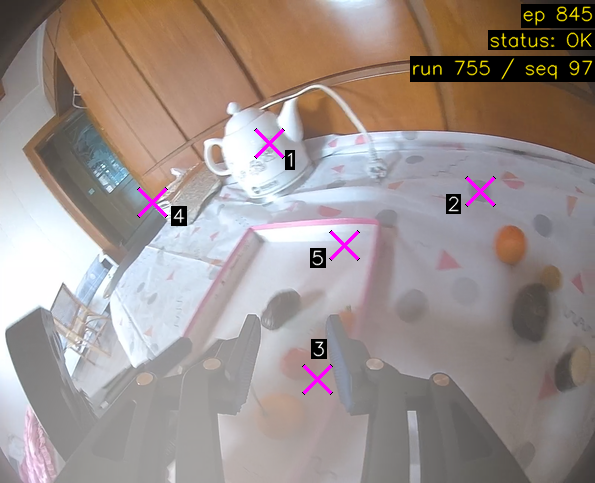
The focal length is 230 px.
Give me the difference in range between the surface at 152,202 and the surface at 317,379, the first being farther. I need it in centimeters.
362

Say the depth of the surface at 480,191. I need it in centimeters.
21

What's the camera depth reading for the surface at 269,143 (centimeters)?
35

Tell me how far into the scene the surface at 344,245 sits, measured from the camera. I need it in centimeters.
26

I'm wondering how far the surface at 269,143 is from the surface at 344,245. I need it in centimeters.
23

